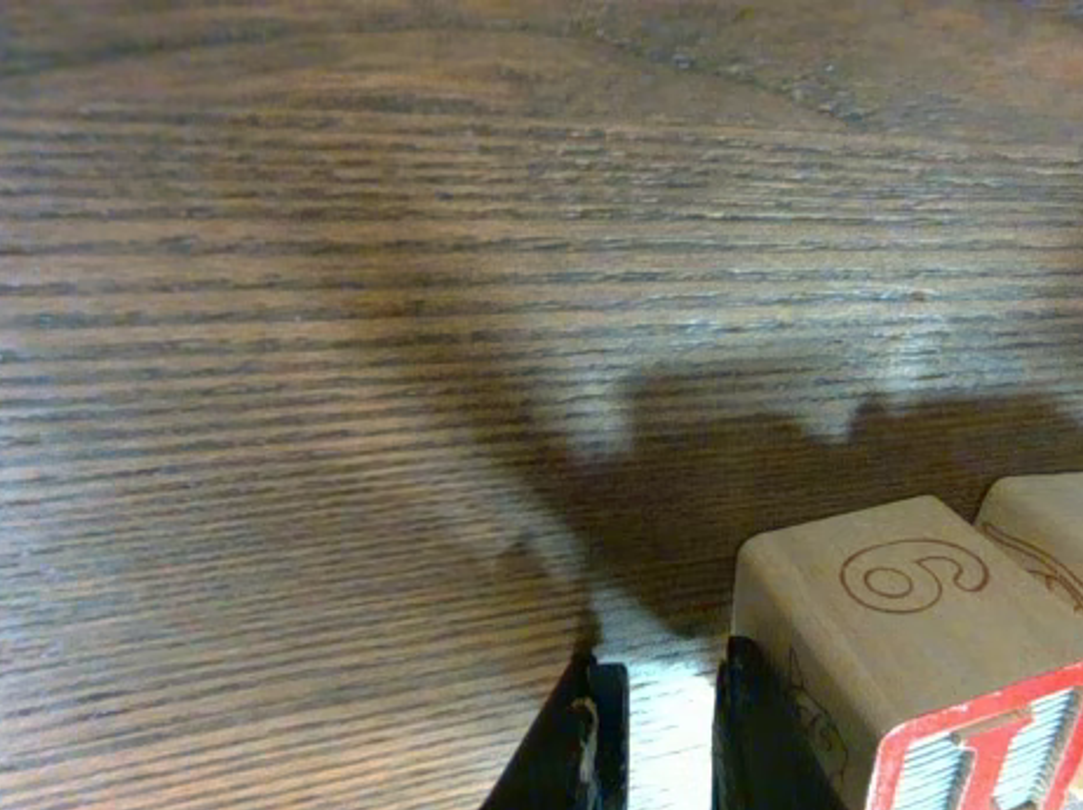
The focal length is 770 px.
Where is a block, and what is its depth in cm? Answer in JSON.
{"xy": [947, 672], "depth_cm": 7.4}
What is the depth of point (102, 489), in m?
0.065
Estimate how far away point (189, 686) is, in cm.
7.7
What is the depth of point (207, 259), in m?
0.060
